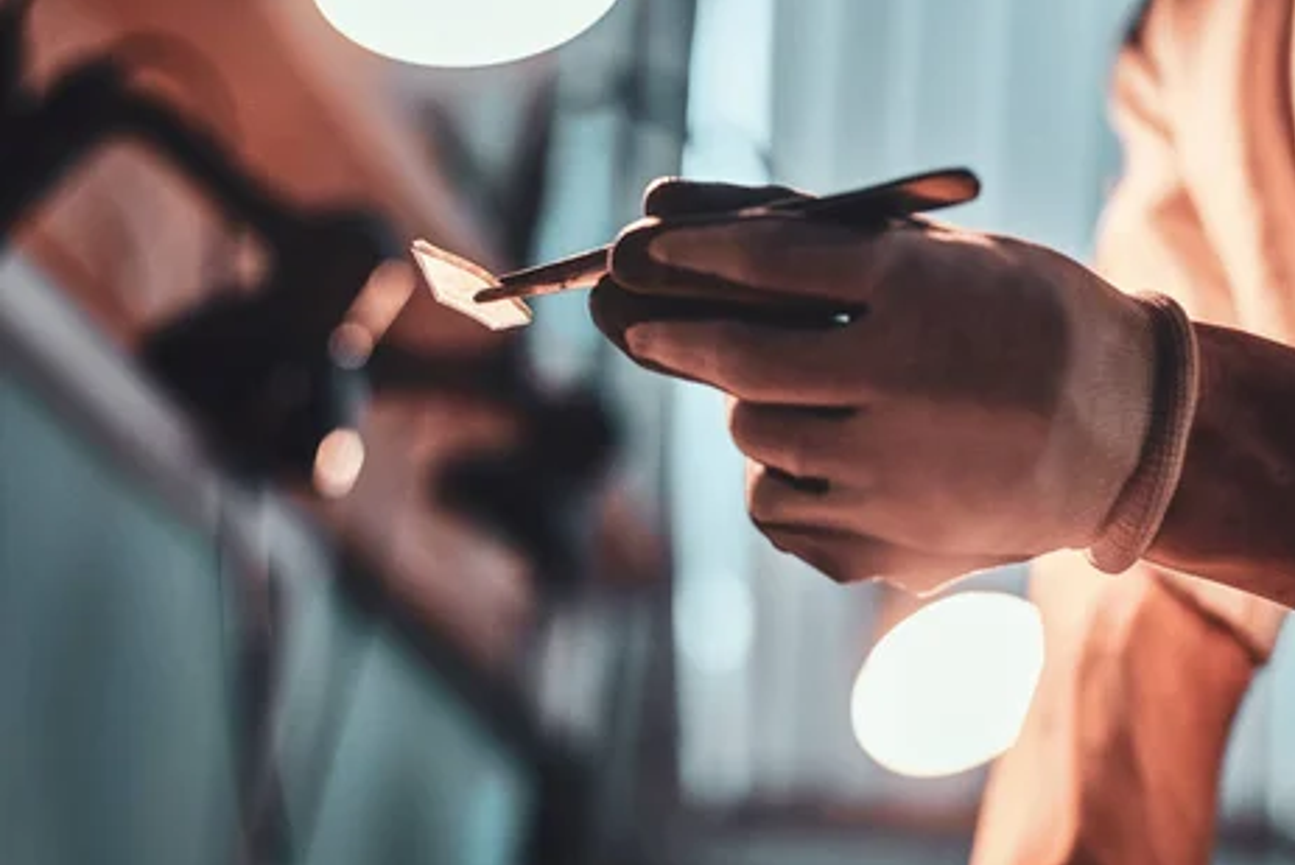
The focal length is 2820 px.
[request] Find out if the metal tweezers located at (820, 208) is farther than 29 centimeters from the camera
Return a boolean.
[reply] true
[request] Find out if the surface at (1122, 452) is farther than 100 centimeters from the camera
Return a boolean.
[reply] false
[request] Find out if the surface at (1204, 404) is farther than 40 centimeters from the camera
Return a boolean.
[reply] true
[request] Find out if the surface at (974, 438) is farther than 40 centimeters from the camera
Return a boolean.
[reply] true
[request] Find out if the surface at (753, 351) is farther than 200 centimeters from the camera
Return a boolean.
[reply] false
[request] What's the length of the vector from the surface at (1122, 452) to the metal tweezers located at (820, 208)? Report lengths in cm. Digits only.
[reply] 9.6
